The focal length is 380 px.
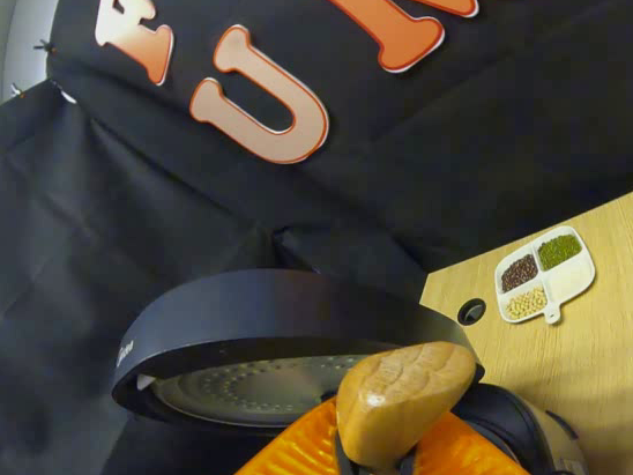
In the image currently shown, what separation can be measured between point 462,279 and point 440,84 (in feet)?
1.443

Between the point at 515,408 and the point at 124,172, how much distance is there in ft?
3.226

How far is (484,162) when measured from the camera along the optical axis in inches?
22.42

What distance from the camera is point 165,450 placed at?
752 mm

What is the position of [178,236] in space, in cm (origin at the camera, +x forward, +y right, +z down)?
(95.8, -37.6, -0.1)

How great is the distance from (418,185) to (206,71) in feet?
1.596

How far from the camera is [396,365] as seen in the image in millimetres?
92

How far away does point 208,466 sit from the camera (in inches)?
30.45

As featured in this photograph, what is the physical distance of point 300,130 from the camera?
670 mm

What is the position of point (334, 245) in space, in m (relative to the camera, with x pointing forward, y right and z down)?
(0.854, 0.041, 0.021)

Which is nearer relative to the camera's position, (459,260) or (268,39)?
(268,39)

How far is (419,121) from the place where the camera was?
563 mm

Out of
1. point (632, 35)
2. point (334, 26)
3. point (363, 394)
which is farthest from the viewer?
point (334, 26)

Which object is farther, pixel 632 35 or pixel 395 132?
pixel 395 132

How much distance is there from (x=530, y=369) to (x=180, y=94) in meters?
0.841

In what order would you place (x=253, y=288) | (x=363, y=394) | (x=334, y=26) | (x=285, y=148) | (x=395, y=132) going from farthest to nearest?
(x=285, y=148) > (x=395, y=132) > (x=334, y=26) > (x=253, y=288) > (x=363, y=394)

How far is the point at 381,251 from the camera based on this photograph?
2.750ft

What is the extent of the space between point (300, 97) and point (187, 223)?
495 millimetres

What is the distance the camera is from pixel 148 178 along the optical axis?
0.873 metres

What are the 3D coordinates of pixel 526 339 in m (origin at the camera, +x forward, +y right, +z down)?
(0.455, 0.297, 0.172)

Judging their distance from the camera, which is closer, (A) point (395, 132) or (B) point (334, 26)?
(B) point (334, 26)

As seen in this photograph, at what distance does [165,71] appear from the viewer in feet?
2.160

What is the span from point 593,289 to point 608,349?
0.388ft
